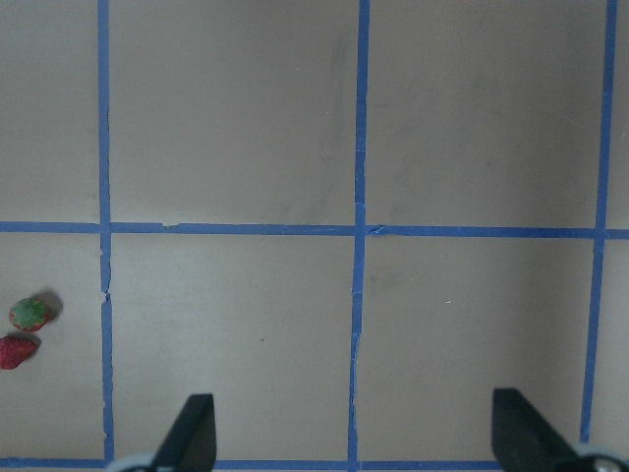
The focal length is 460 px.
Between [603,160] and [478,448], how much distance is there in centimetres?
31.1

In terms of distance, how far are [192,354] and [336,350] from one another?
14.2cm

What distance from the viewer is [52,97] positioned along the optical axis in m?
0.423

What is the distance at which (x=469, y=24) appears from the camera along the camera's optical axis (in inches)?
16.77

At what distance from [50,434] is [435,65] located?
51.9 centimetres

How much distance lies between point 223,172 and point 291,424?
0.843 feet

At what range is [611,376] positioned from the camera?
459 millimetres

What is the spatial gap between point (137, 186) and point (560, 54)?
419 millimetres

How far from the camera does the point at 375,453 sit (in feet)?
1.511

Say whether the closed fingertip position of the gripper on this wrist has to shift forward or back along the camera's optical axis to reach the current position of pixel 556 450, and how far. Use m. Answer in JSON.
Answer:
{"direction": "back", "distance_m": 0.050}

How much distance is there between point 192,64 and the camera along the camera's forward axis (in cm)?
42.4

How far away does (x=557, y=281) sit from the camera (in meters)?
0.449

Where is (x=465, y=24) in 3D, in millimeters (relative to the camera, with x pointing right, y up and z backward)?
(140, 199, -426)

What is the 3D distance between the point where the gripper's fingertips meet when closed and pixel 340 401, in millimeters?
313

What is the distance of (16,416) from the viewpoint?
44.9cm

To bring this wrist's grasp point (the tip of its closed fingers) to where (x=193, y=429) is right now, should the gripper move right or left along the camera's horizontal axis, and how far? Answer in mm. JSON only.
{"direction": "left", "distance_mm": 45}

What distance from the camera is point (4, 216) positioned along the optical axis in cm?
43.2

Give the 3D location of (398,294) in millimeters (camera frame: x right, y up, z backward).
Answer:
(81, -56, -447)

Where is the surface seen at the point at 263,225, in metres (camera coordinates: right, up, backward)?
(-0.050, 0.011, -0.438)

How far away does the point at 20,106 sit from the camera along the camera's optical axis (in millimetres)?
423

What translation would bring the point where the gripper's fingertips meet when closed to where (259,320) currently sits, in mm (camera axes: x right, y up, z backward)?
(-67, -23, -286)

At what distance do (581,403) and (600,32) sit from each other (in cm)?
36.3
